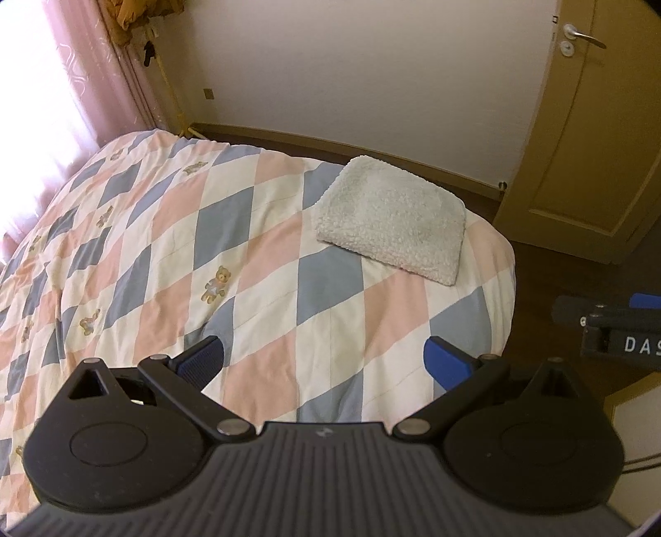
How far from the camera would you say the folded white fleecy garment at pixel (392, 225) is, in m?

Close to 0.557 m.

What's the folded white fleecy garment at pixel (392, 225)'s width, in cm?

Best guess: 29.2 cm.

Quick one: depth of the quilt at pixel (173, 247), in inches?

Approximately 24.4 in.

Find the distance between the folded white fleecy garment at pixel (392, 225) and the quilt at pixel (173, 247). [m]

0.462 m

